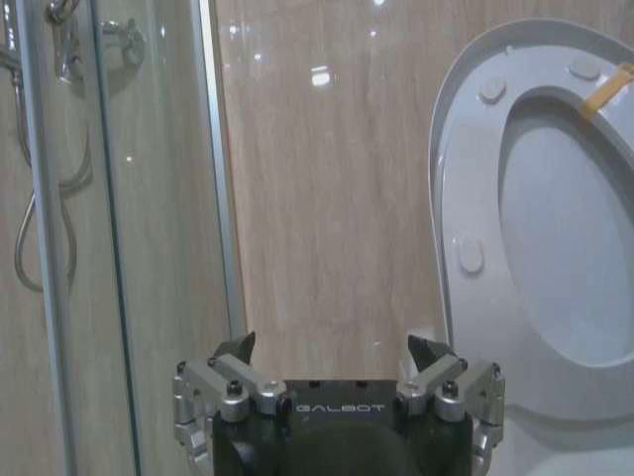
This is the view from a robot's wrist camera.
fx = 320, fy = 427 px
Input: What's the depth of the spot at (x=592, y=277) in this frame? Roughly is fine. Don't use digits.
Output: Forty-five centimetres.
